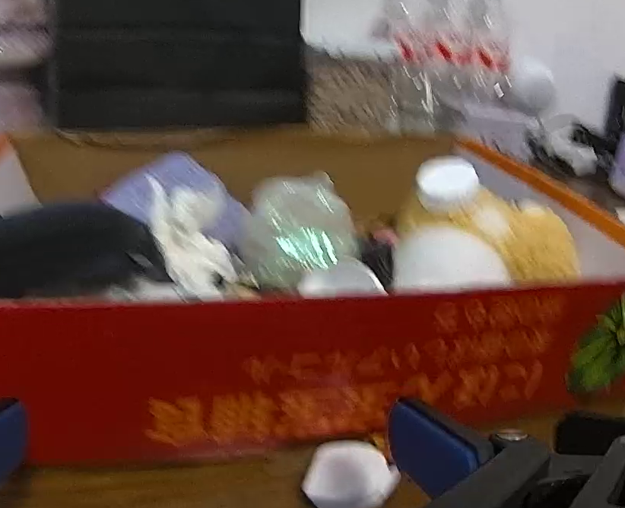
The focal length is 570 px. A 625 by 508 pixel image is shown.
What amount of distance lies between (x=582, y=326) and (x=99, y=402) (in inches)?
7.34

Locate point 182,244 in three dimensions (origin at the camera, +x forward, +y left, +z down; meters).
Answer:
(0.254, 0.059, -0.004)

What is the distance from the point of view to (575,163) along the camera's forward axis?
2.298 ft

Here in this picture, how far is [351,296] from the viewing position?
0.567 ft

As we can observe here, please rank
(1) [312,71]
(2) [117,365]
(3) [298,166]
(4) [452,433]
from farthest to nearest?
(1) [312,71] → (3) [298,166] → (2) [117,365] → (4) [452,433]

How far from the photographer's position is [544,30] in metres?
0.761

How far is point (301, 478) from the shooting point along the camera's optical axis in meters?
0.195

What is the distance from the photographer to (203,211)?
27.8 cm

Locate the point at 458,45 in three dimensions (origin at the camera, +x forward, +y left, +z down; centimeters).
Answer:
(69.4, -19.9, -26.9)

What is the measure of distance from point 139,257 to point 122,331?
5.4 cm

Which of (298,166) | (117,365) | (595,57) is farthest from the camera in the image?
(595,57)

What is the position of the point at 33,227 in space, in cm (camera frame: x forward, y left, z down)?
(17.2, 9.2, -0.9)

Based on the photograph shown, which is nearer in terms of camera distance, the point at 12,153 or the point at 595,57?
the point at 12,153

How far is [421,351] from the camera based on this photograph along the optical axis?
0.193m

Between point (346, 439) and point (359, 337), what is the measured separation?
48 millimetres

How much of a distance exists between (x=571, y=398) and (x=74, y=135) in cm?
32.7

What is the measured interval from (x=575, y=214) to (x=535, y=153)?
1.500ft

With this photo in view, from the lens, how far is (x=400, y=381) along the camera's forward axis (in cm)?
19.7

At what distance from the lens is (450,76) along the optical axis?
685 millimetres

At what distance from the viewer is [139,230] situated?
21.0 centimetres

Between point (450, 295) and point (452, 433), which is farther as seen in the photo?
point (450, 295)

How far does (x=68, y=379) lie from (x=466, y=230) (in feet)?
0.595

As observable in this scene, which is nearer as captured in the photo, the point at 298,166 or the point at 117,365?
the point at 117,365
